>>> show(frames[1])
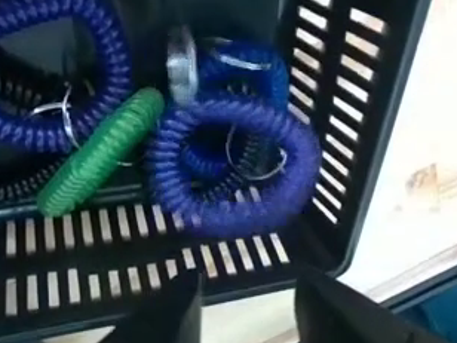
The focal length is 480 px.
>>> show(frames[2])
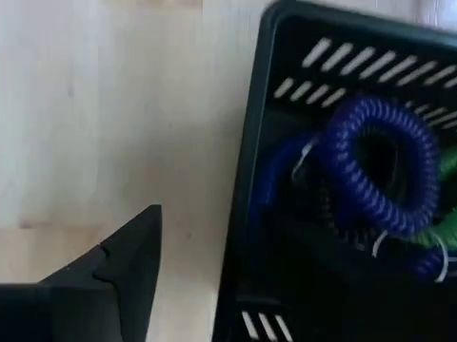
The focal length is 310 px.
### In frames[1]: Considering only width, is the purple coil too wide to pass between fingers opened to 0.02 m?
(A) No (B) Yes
(B)

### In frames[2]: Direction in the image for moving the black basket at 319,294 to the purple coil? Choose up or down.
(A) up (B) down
(A)

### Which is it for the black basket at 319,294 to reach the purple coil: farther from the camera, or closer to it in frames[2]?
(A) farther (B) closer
(A)

